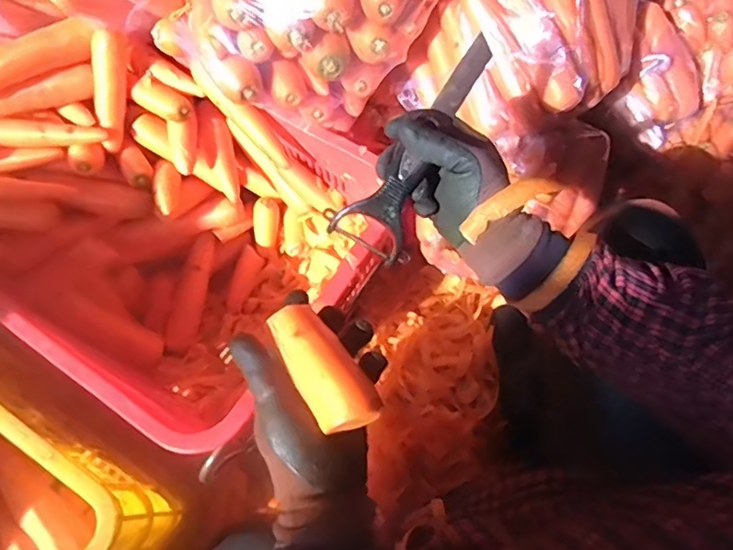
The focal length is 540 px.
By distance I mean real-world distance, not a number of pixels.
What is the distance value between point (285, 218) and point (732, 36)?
82.3cm

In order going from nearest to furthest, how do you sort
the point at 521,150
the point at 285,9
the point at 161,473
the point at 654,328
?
the point at 654,328 < the point at 285,9 < the point at 521,150 < the point at 161,473

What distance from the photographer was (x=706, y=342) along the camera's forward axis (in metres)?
0.362

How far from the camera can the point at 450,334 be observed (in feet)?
2.900

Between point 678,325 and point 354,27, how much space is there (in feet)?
1.543

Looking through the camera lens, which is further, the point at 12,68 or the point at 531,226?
the point at 12,68

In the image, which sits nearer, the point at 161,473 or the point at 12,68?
the point at 12,68

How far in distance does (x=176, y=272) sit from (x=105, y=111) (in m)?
0.262

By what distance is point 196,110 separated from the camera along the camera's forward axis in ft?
2.538

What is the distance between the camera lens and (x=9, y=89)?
0.707 meters

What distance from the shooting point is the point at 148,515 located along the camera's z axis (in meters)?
0.664

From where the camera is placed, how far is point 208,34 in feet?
1.989

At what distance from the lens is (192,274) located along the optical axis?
2.912ft

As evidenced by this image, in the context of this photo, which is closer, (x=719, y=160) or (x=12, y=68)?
(x=12, y=68)

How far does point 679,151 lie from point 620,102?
11.9cm

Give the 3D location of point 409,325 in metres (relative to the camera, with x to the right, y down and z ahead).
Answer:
(0.072, 0.083, 0.882)

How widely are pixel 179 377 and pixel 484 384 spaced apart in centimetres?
46.0

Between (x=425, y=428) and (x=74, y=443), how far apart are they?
0.455 metres

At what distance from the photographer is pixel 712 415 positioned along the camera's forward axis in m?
0.362

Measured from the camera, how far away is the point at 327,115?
69.5cm

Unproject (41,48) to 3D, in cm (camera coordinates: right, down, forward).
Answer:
(-39.9, -28.0, 69.6)

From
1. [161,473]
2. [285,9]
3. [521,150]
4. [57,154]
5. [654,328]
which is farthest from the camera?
[161,473]

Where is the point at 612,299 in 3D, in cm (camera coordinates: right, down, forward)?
(18.2, 1.8, 38.3)
